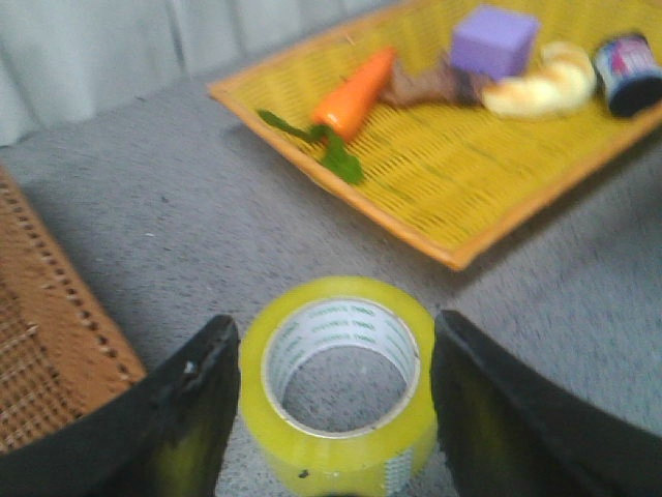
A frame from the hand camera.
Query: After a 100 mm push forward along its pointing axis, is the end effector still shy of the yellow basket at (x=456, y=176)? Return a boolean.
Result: true
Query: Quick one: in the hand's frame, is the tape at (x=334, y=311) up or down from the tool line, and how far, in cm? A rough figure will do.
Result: You'd move 8 cm down.
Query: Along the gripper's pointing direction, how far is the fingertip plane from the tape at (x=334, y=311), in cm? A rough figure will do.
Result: About 17 cm, forward only.
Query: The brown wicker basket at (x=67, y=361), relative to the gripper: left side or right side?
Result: I'd say left.
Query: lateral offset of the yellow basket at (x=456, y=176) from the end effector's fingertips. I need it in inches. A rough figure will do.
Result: From here, 4 in right.
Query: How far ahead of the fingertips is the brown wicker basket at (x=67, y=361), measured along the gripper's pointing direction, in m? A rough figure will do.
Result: Roughly 0.16 m.
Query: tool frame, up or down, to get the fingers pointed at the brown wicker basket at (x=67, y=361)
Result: It's down in the gripper's frame.
